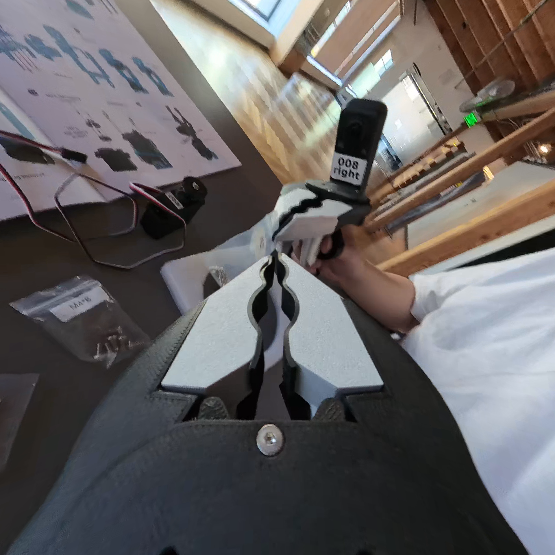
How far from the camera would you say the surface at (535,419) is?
The depth is 0.198 metres.
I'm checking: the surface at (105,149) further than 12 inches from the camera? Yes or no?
no
